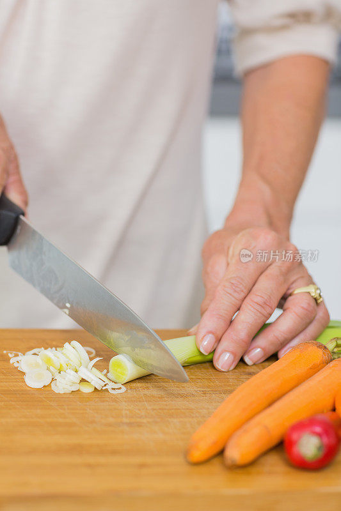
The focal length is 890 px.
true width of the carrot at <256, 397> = 1.1 in.
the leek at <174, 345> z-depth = 34.7 in.
